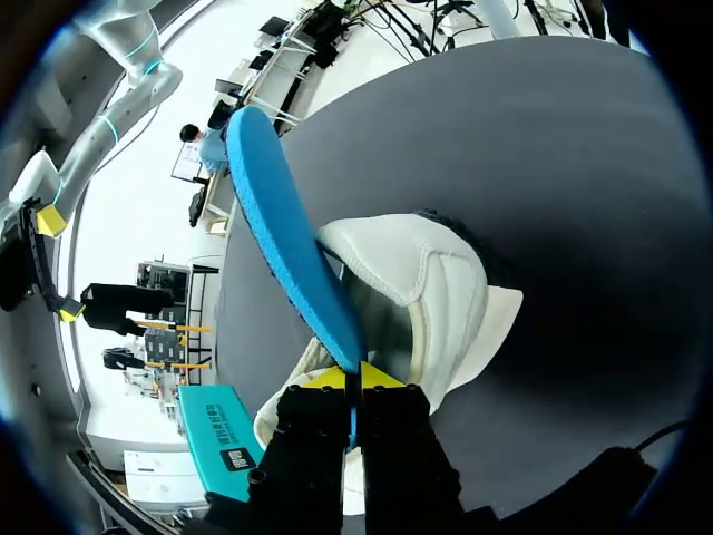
Which is closer: the surface at (389, 107), the surface at (189, 269)? -> The surface at (389, 107), by the look of it.
Does the gap between the lens and the surface at (175, 324) exceed 3000 millimetres? Return a boolean. -> False
Give me the direct distance from the surface at (175, 324) to the surface at (178, 230). -> I'd say 1252 millimetres.
What's the additional depth of the surface at (429, 117) compared with the surface at (467, 342)? -> 106 millimetres.
Estimate the true distance between the surface at (189, 269) and the surface at (389, 107). -> My estimate is 2556 millimetres.
